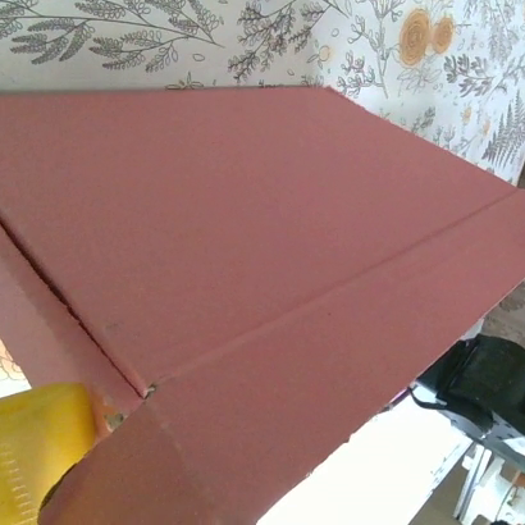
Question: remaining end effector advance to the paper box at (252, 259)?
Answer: 4.3 cm

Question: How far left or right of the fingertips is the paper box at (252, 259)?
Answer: left: 2.3 cm

